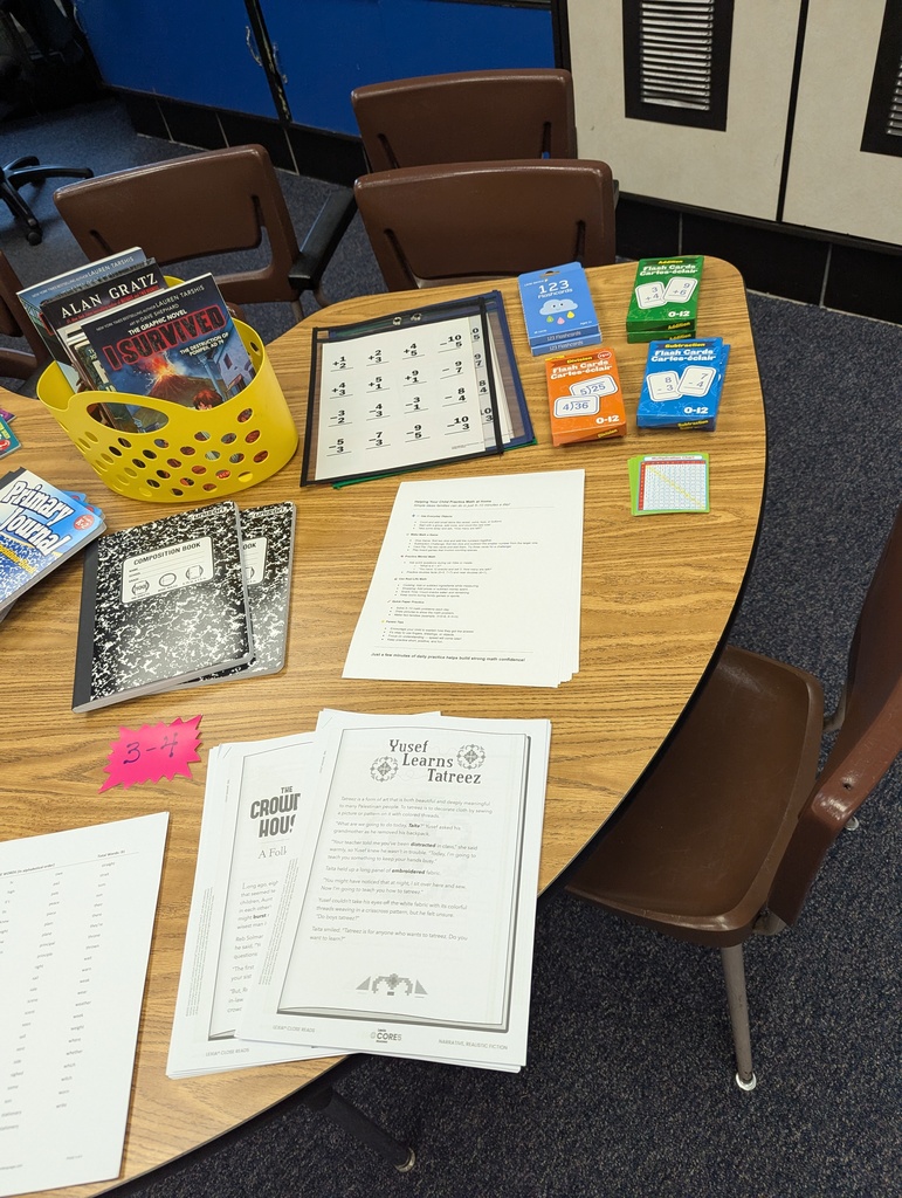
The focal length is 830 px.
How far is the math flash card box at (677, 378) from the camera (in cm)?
96.8
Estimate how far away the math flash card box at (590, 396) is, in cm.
100.3
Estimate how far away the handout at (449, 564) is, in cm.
88.7
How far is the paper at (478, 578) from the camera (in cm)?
88.7
